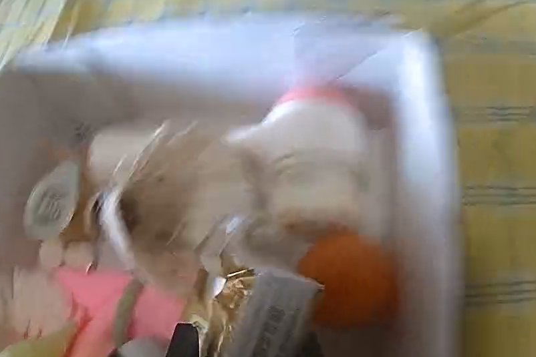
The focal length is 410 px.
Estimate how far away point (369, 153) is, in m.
0.16
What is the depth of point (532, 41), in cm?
17.5
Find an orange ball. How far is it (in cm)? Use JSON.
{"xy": [353, 269], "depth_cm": 14.1}
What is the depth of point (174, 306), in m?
0.17
